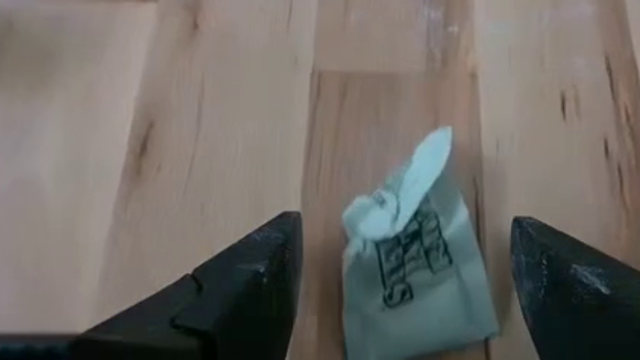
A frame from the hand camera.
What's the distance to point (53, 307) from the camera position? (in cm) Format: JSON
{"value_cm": 11.7}
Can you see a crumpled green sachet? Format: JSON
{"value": true}
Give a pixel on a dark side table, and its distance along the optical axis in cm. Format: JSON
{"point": null, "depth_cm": null}
